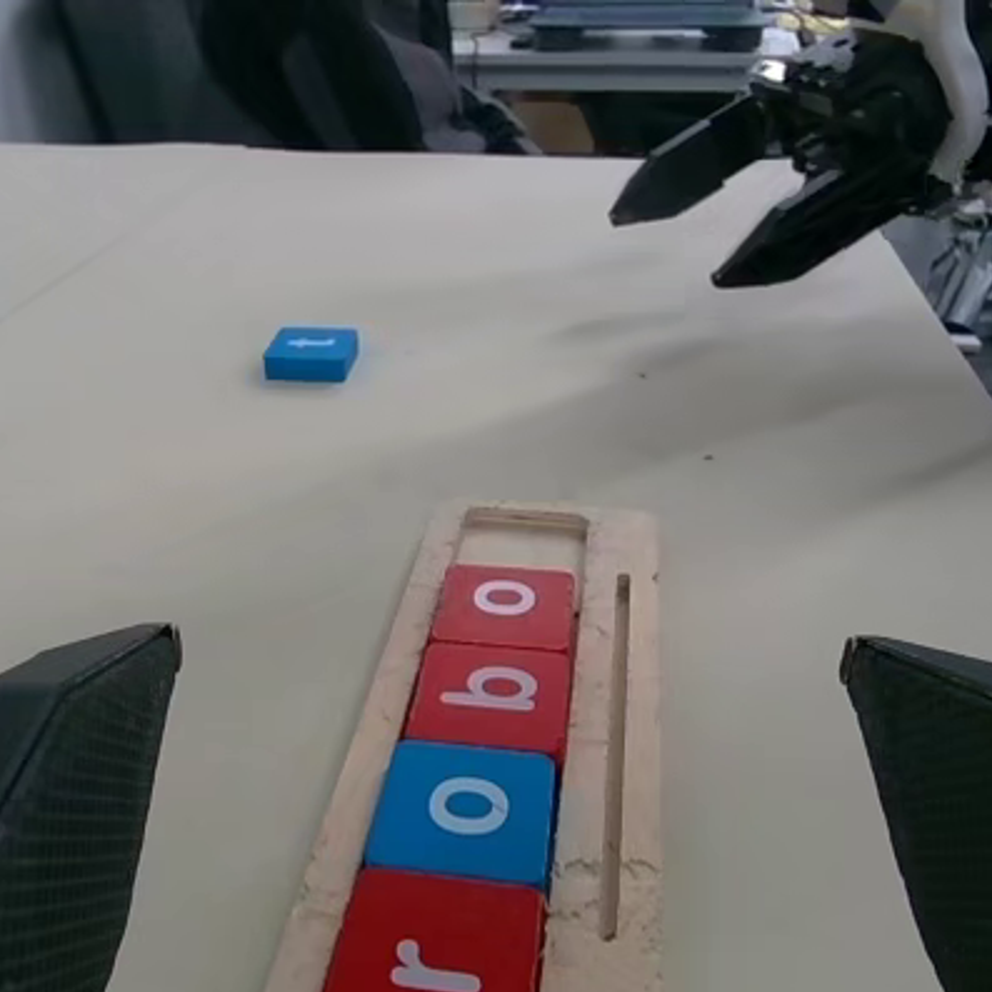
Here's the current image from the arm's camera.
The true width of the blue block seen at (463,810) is 2.9 cm.
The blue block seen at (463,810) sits 16.5 cm from the camera.
